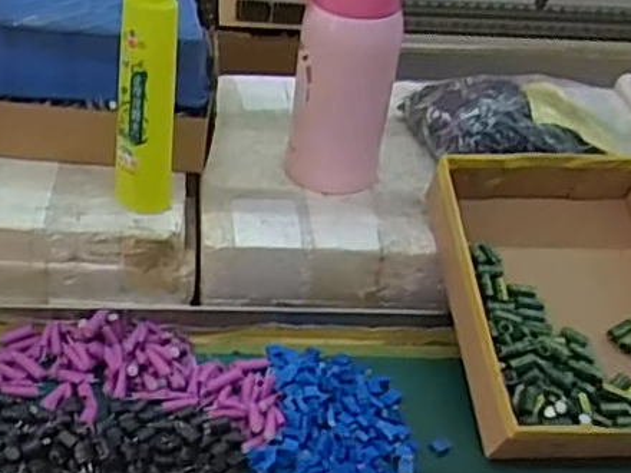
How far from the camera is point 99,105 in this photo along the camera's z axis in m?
0.666

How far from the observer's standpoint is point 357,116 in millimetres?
668

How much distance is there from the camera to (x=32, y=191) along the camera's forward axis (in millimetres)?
628

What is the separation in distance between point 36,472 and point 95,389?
0.087 meters

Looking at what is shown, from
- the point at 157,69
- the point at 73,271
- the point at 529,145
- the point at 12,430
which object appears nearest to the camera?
the point at 12,430

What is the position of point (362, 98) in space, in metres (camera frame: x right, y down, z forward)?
(0.036, -0.110, 0.659)

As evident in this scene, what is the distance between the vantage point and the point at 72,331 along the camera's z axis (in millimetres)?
576

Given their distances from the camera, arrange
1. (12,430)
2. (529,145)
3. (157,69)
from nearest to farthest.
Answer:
1. (12,430)
2. (157,69)
3. (529,145)

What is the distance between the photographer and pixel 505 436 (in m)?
0.533

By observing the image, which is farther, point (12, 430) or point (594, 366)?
point (594, 366)

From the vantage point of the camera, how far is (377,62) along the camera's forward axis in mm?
646

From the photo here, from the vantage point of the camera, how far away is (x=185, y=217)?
2.146ft

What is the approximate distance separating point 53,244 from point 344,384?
0.803ft

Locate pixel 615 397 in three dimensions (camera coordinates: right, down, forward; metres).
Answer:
(0.206, 0.112, 0.583)

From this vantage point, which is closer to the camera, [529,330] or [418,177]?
[529,330]

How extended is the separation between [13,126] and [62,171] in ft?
0.179

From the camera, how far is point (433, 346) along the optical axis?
0.636 meters

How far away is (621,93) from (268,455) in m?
0.582

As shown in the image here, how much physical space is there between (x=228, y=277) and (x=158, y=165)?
10.7 centimetres

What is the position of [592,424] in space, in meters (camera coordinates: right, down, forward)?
(0.174, 0.119, 0.530)

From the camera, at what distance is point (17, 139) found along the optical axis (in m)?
0.658

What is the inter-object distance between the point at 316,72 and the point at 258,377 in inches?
9.49

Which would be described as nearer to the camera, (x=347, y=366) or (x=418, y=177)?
(x=347, y=366)
